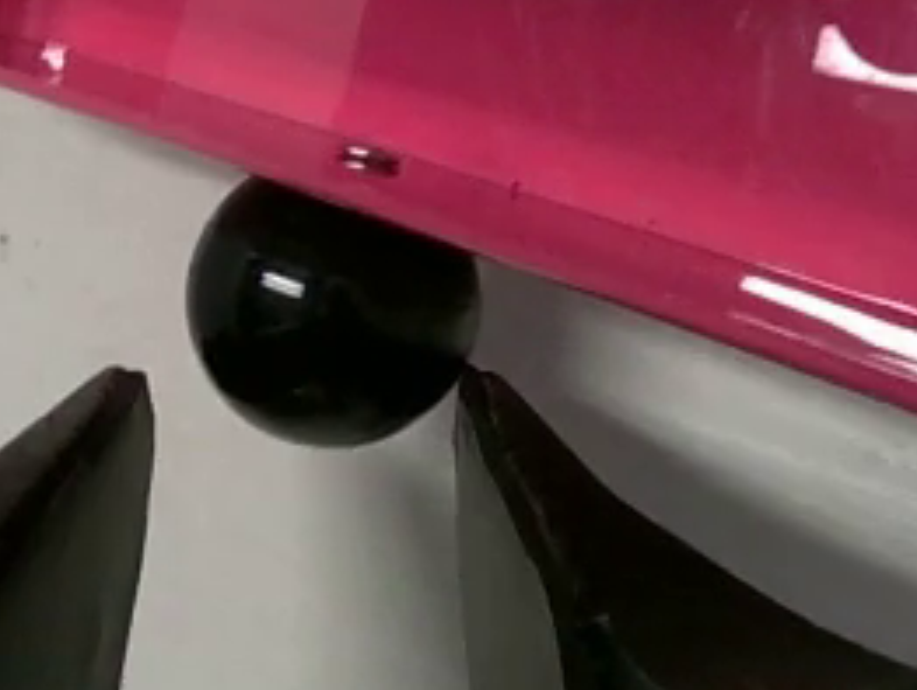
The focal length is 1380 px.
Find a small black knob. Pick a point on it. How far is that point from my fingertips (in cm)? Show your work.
Where the fingertips would meet: at (299, 408), depth ≈ 14.9 cm
Small black knob: at (337, 320), depth ≈ 13.5 cm
Forward = object depth − fingertip depth = 13.5 − 14.9 = -1.4 cm
Right of the fingertips ≈ 0.4 cm
Down from the fingertips ≈ -1.0 cm
Distance = √(forward² + right² + down²) = √((-1.4)² + 0.4² + (-1.0)²) = 1.8 cm
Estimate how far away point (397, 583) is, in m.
0.179
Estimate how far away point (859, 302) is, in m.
0.139
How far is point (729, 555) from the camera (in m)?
0.152
